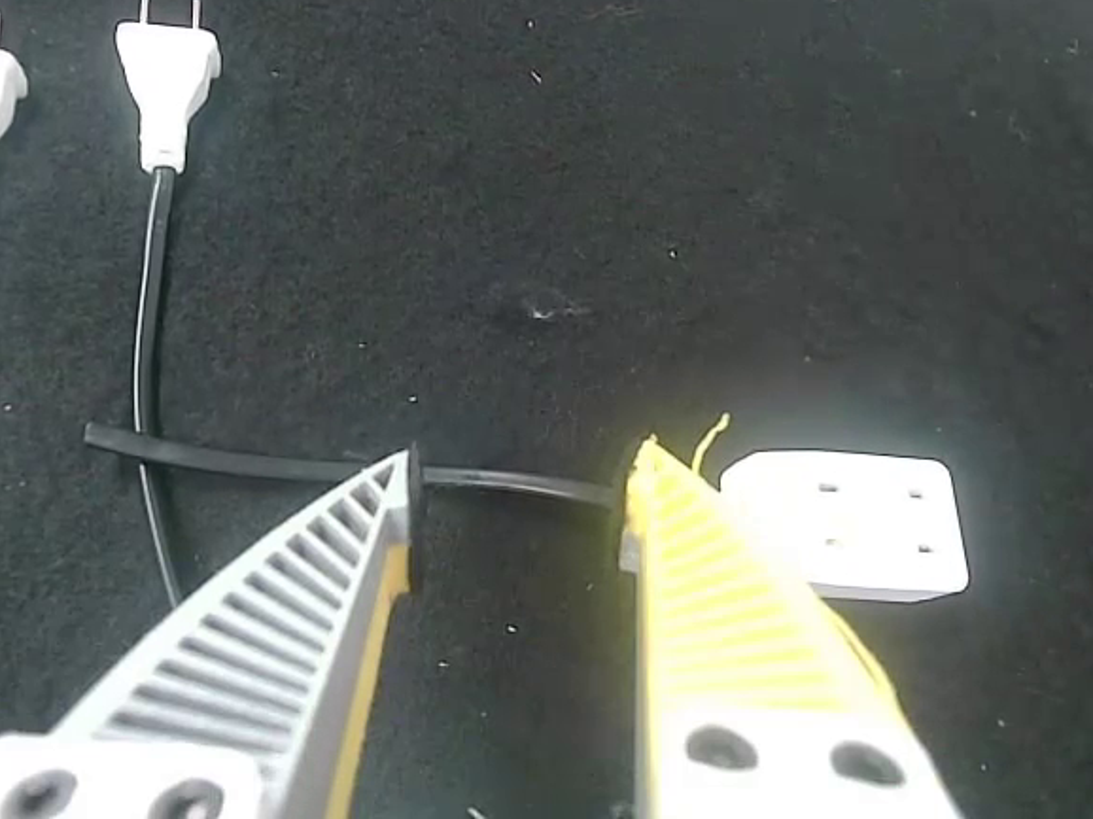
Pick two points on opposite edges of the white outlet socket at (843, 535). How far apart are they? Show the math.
True size: about 3.2 cm
Opposite edges: (841, 597), (848, 452)
Size in the image = sqrt((848 - 841)^2 + (597 - 452)^2) = 145 px
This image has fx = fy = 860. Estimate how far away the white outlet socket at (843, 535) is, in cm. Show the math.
Depth = focal length * true size / size in the image = 860 * 3.2 / 145 = 19.0 cm
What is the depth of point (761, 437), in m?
0.210
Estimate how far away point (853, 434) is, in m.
0.215
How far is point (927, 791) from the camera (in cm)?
7.2
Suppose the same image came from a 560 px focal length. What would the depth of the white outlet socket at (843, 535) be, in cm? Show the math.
Depth = focal length * true size / size in the image = 560 * 3.2 / 145 = 12.4 cm
